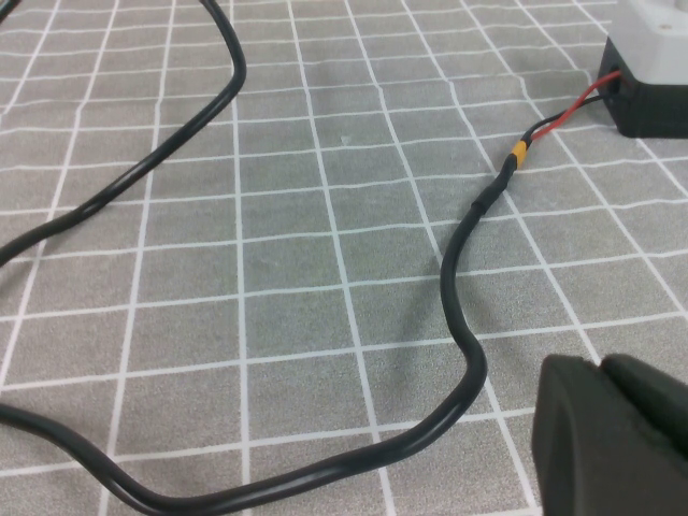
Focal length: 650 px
### From the camera, how far is pixel 84,99? Tell me briefly.
43.8 centimetres or so.

### For this image, determine the depth of pixel 89,270. Answer in a sentence.
The depth is 31.7 centimetres.

### i need the depth for pixel 377,115
Tell me briefly.
Around 40.5 centimetres.

### Determine the distance from pixel 143,74 to pixel 123,69. Tell me briefly.
About 1.9 centimetres.

